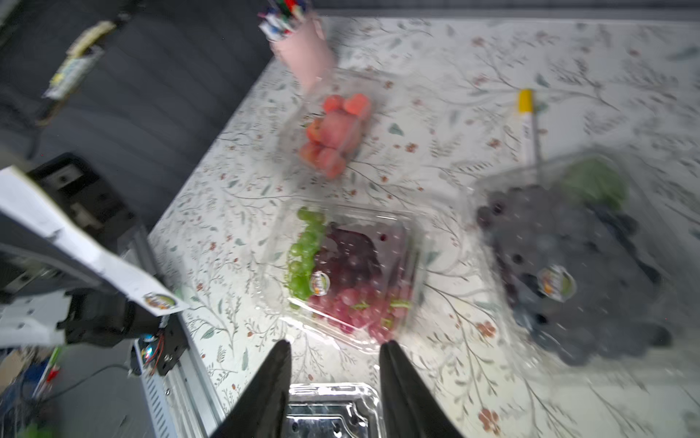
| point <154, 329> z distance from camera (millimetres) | 469 |
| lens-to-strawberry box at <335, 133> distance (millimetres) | 388 |
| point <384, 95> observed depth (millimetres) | 438 |
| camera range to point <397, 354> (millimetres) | 84 |
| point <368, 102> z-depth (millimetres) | 403 |
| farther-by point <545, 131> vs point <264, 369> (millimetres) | 220 |
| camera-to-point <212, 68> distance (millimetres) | 642 |
